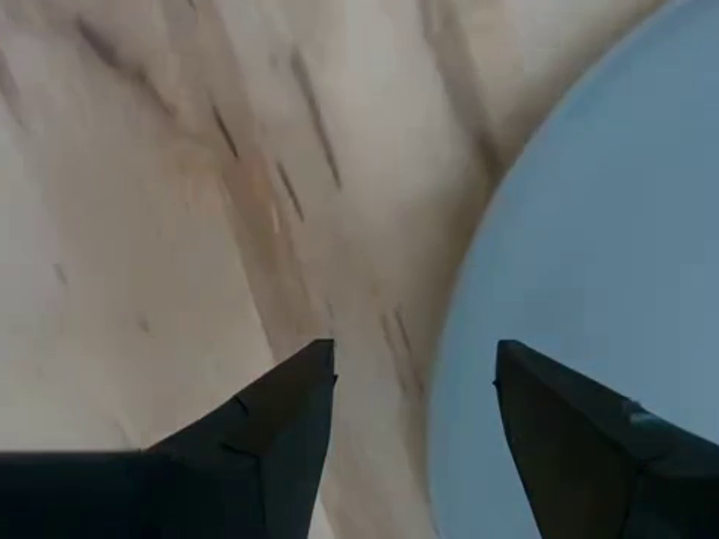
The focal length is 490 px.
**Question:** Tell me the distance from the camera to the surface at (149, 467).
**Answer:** 36 mm

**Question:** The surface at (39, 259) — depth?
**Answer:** 123 mm

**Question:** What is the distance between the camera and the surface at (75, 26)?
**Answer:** 114 mm

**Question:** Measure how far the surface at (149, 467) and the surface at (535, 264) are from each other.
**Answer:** 118 mm

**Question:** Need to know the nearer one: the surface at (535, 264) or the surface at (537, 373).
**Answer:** The surface at (537, 373)

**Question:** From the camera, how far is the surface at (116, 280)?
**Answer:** 127 mm

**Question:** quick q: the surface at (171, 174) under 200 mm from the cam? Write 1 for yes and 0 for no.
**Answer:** 1

